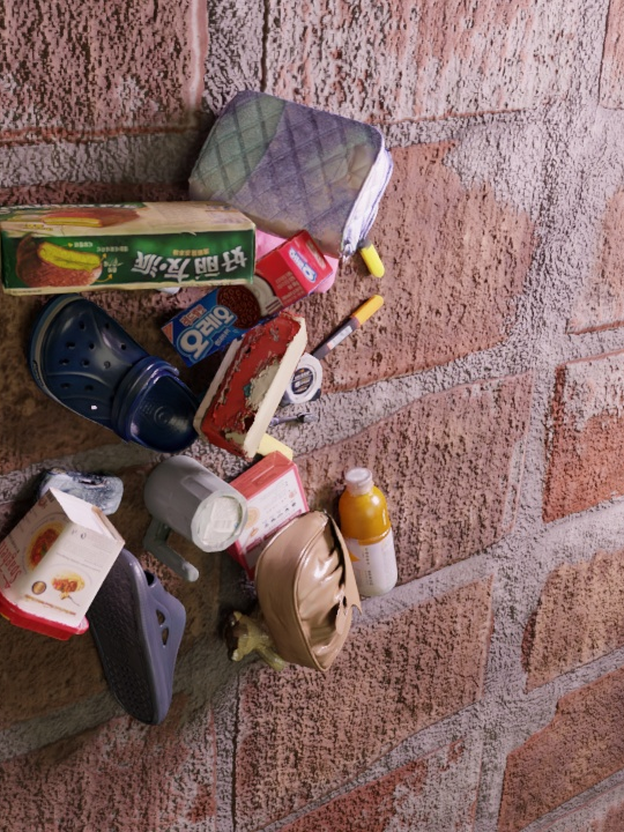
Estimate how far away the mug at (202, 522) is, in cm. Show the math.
Edge pixels: (148, 476), (233, 542)
True size: about 12.6 cm
Size in the image = sqrt((233 - 148)^2 + (542 - 476)^2) = 108 px
Focal length: about 1060 px
Depth = focal length * true size / size in the image = 1060 * 12.6 / 108 = 123.7 cm
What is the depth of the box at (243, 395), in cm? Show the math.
Edge pixels: (283, 311), (221, 448)
True size: about 17.0 cm
Size in the image = sqrt((283 - 221)^2 + (448 - 311)^2) = 150 px
Depth = focal length * true size / size in the image = 1060 * 17.0 / 150 = 120.1 cm
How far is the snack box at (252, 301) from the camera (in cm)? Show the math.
Edge pixels: (171, 344), (321, 253)
True size: about 18.4 cm
Size in the image = sqrt((321 - 171)^2 + (344 - 253)^2) = 175 px
Depth = focal length * true size / size in the image = 1060 * 18.4 / 175 = 111.5 cm
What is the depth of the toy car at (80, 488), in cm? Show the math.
Edge pixels: (40, 478), (122, 498)
True size: about 9.3 cm
Size in the image = sqrt((122 - 40)^2 + (498 - 478)^2) = 84 px
Depth = focal length * true size / size in the image = 1060 * 9.3 / 84 = 117.4 cm
